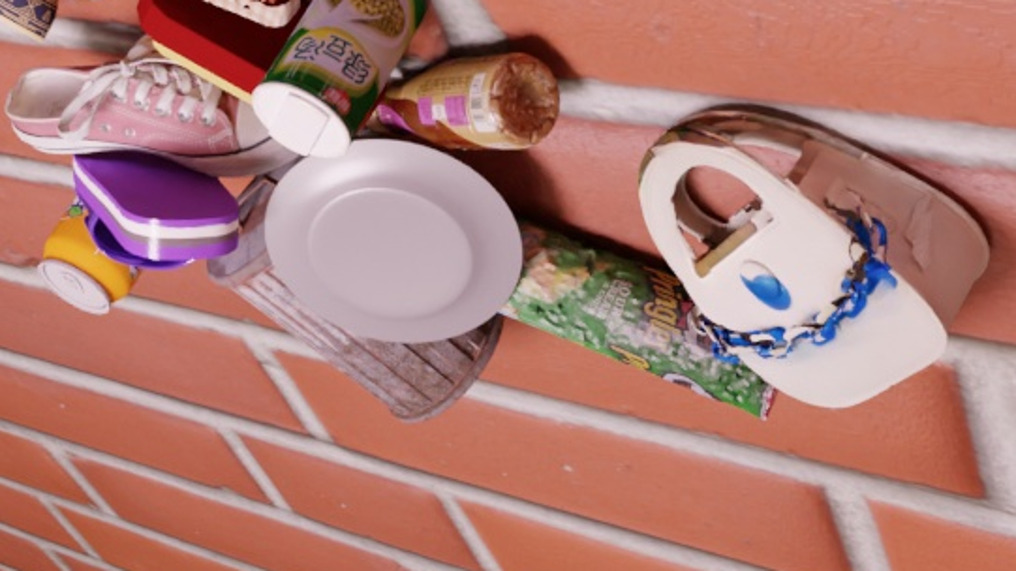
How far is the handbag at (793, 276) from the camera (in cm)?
104.4
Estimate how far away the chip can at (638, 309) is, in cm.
119.4
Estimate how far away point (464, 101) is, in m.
1.093
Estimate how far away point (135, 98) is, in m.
1.199
